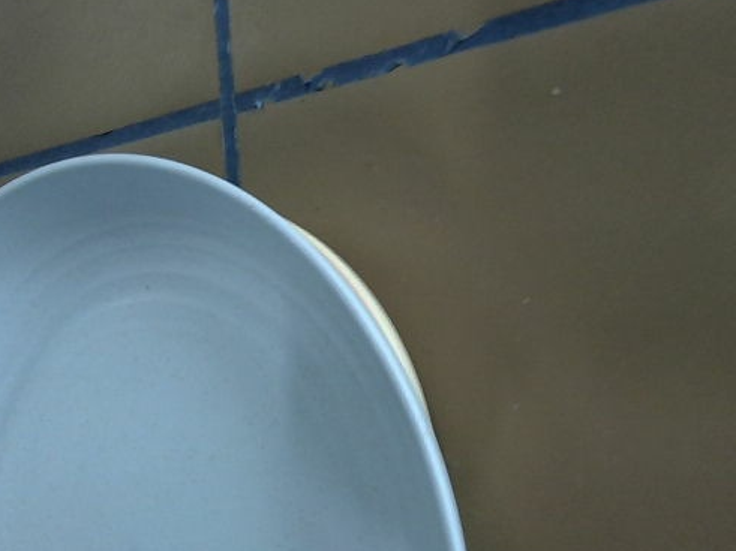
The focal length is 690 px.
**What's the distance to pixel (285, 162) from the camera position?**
about 305 mm

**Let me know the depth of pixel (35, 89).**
about 417 mm

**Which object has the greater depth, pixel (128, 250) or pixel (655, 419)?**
pixel (128, 250)

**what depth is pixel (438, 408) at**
about 265 mm

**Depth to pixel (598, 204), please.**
about 233 mm

